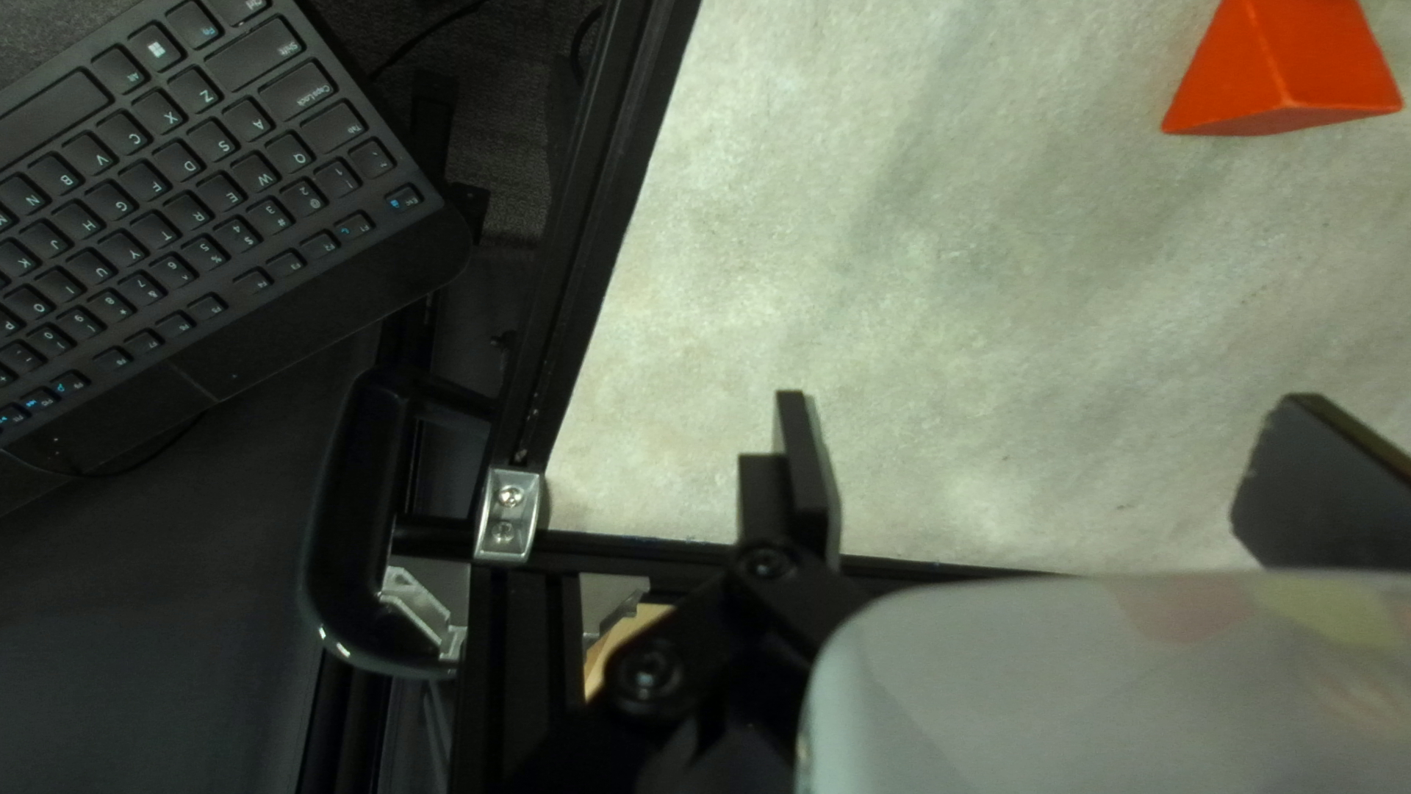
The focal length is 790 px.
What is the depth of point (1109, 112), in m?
0.23
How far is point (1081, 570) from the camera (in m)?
0.41
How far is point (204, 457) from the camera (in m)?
0.69
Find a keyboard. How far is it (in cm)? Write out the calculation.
Position in the image: (213, 175)
Endpoints: (80, 42), (254, 379)
Size in the image = sqrt((254 - 80)^2 + (379 - 42)^2) = 379 px
Real size ≈ 17.9 cm
Distance from the camera = focal length * real size / size in the image = 790 * 17.9 / 379 = 37.3 cm
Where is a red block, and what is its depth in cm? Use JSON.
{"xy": [1290, 73], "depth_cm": 20.3}
